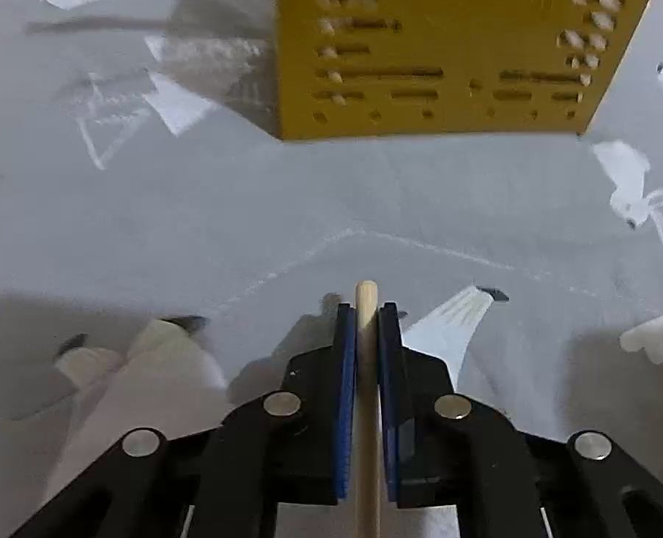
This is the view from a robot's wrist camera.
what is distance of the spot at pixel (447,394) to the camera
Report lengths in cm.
8.6 centimetres
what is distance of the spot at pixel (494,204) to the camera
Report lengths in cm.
16.8 centimetres
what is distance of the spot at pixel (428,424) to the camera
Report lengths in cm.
7.9 centimetres
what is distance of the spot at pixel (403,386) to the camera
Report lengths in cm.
8.8 centimetres
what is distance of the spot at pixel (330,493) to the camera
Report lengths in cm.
7.1 centimetres
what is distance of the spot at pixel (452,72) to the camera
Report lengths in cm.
15.7 centimetres
